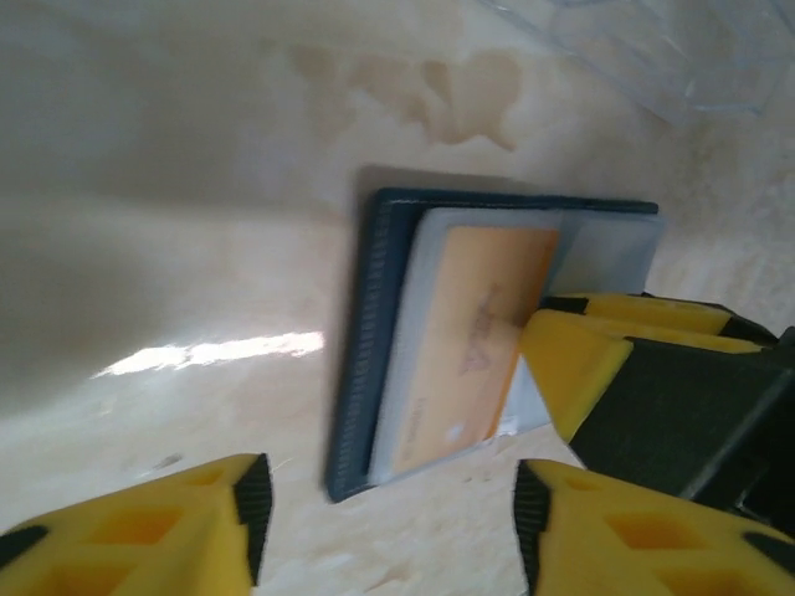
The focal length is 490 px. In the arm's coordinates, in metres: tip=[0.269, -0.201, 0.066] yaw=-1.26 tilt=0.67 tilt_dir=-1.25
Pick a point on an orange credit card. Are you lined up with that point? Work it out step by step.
Orange credit card: pixel (480, 323)
Spot straight below the gripper: (271, 363)
Offset right in the picture ≈ 0.068 m
Offset up in the picture ≈ -0.005 m (as if seen from straight overhead; perspective puts the point's pixel above the landing spot)
Picture right, in the arm's axes = (cos(yaw), sin(yaw)) = (cos(-1.26), sin(-1.26)) = (0.306, -0.952)
Picture up, in the arm's axes = (-sin(yaw), cos(yaw)) = (0.952, 0.306)
Move = offset right × picture right + offset up × picture up = 0.068 × (0.306, -0.952) + (-0.005) × (0.952, 0.306) = (0.016, -0.066) m
Target = tip + move = (0.269, -0.201) + (0.016, -0.066) = (0.285, -0.267) m
Distance to move = √(0.016² + (-0.066)²) = 0.068 m
Lined up (within 0.02 m)? 0.068 ≥ 0.02, so no
